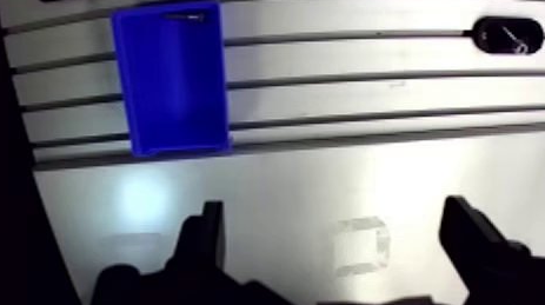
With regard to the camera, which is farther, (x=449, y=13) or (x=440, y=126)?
(x=440, y=126)

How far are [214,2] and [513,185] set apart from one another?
1.558 feet

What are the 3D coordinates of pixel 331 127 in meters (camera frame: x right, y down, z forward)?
(0.070, -0.029, 0.538)

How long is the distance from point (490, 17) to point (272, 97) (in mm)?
284

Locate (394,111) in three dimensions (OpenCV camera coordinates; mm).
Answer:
(149, -50, 535)

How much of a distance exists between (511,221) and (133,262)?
1.837ft

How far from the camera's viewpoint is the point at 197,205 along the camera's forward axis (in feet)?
1.839

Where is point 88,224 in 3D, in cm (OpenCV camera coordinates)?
(-24.3, 9.5, 55.9)

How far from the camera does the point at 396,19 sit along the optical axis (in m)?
0.481

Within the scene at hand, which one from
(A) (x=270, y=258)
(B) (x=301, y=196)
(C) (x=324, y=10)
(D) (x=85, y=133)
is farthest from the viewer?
(A) (x=270, y=258)

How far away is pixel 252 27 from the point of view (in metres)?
0.477

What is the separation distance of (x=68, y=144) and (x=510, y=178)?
59.3 cm

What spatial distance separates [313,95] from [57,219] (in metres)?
0.370

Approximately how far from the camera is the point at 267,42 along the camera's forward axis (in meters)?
0.489

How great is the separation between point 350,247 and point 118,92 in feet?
1.197

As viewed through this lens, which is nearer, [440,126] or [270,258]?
[440,126]

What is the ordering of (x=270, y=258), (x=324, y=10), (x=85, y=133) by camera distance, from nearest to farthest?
(x=324, y=10), (x=85, y=133), (x=270, y=258)

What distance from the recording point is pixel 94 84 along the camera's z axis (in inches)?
19.37

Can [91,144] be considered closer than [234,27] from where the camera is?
No

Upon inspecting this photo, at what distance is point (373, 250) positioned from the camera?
611 mm

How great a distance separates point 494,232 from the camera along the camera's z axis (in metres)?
0.140

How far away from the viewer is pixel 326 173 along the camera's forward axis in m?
0.552

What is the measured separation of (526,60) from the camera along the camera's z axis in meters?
0.510
